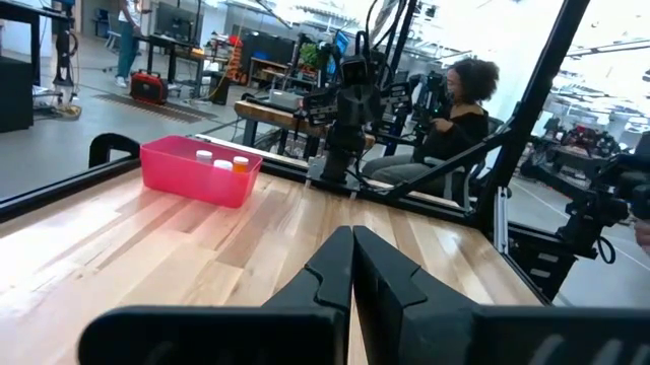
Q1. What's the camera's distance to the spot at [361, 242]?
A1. The spot at [361, 242] sits about 9.0 cm away.

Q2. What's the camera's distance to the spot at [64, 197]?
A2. The spot at [64, 197] sits about 45.4 cm away.

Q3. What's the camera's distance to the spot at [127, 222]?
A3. The spot at [127, 222] sits about 43.9 cm away.

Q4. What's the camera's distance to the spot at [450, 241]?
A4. The spot at [450, 241] sits about 65.1 cm away.

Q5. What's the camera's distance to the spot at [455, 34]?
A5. The spot at [455, 34] sits about 422.1 cm away.

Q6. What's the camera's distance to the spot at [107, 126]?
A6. The spot at [107, 126] sits about 347.4 cm away.

